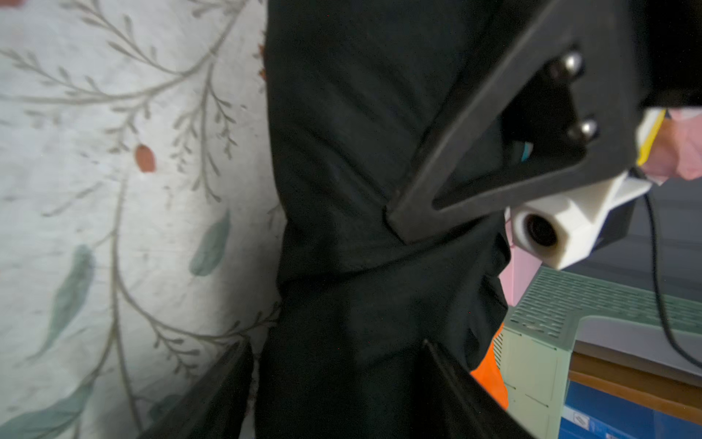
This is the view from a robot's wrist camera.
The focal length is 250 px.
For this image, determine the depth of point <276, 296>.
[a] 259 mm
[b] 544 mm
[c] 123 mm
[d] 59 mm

[c] 123 mm

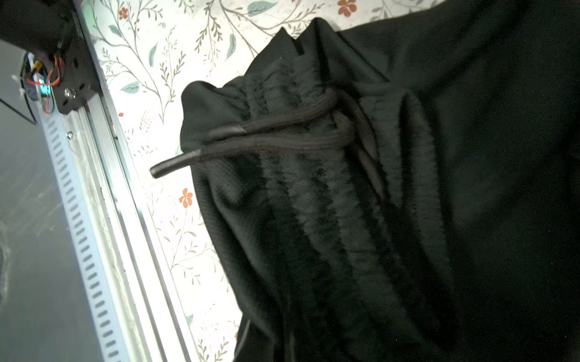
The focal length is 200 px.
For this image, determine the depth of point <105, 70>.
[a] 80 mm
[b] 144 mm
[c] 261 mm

[c] 261 mm

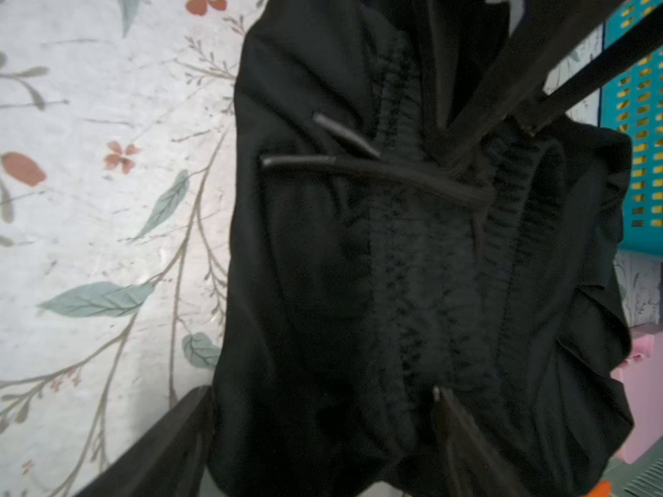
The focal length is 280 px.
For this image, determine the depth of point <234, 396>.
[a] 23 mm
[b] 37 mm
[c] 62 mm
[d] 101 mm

[d] 101 mm

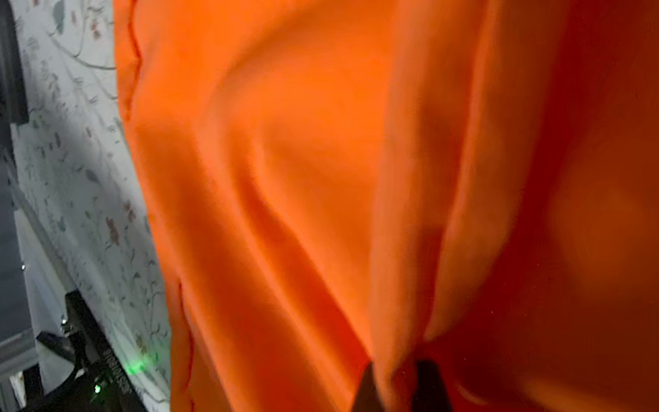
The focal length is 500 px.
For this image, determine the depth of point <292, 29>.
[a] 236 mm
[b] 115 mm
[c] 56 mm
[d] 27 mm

[b] 115 mm

